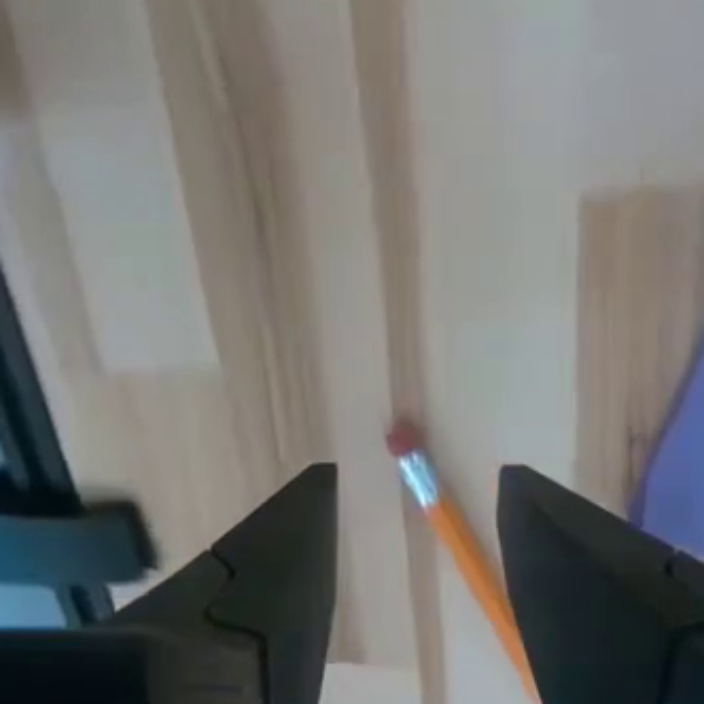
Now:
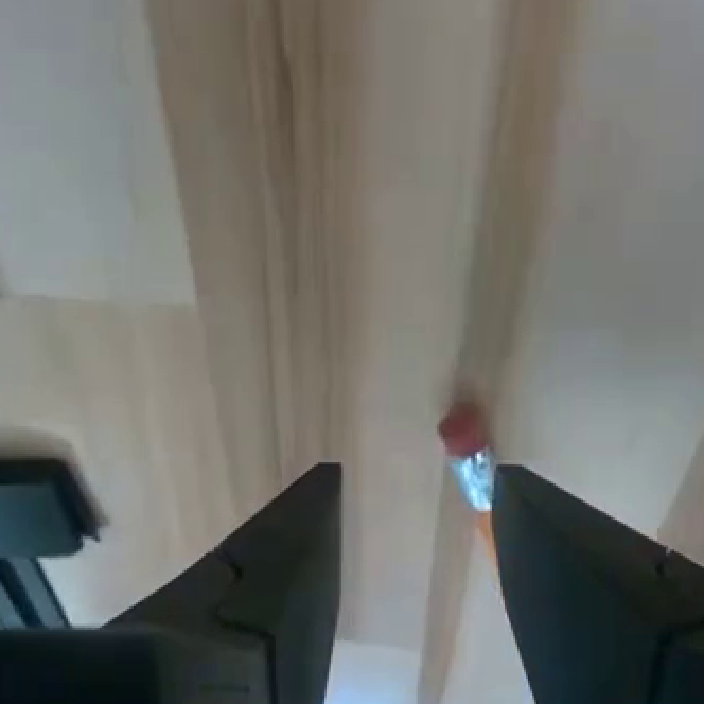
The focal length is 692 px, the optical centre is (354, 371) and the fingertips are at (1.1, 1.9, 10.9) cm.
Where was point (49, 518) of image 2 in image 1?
[120, 551]
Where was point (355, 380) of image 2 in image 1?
[325, 405]
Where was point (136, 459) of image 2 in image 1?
[183, 495]
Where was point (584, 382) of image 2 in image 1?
[479, 389]
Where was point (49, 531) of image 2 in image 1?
[118, 561]
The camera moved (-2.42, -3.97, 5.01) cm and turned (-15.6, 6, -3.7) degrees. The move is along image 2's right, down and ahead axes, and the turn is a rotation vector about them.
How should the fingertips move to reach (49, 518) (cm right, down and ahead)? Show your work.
In image 1: (120, 551)
Lens distortion: small
With the camera's turn undone = (120, 551) rotated by (15.6, -6, 3.7) degrees = (39, 344)
Disparity in y = 344 - 518 = -174 px
Pixels from centre = 344 - 371 = -27 px
Depth = (focal length × move down - pixels from centre × move ahead) / disparity = (692 × (-3.97) - (-27) × 5.01) / (-174) = (-2747.24 - (-135.27)) / (-174) = -2611.97 / (-174) = 15.0 cm
Right of the camera = (x - centre x) × depth / focal length = (49 - 354) × 15.0 / 692 = -6.6 cm
Down from the camera = (y - centre y) × depth / focal length = (518 - 371) × 15.0 / 692 = 3.2 cm
From the fingertips = (right, down, depth) - fingertips = (-6.6, 3.2, 15.0) - (1.1, 1.9, 10.9) = (-7.7, 1.3, 4.1) cm
Between the fingers? no
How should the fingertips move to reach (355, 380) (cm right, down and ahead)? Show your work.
In image 1: (325, 405)
Lens distortion: small
With the camera's turn undone = (325, 405) rotated by (15.6, -6, 3.7) degrees = (254, 209)
Disparity in y = 209 - 380 = -171 px
Pixels from centre = 209 - 371 = -162 px
Depth = (focal length × move down - pixels from centre × move ahead) / disparity = (692 × (-3.97) - (-162) × 5.01) / (-171) = (-2747.24 - (-811.62)) / (-171) = -1935.62 / (-171) = 11.3 cm
Right of the camera = (x - centre x) × depth / focal length = (355 - 354) × 11.3 / 692 = 0.0 cm
Down from the camera = (y - centre y) × depth / focal length = (380 - 371) × 11.3 / 692 = 0.1 cm
From the fingertips = (right, down, depth) - fingertips = (0.0, 0.1, 11.3) - (1.1, 1.9, 10.9) = (-1.1, -1.8, 0.4) cm
Between the fingers? maybe
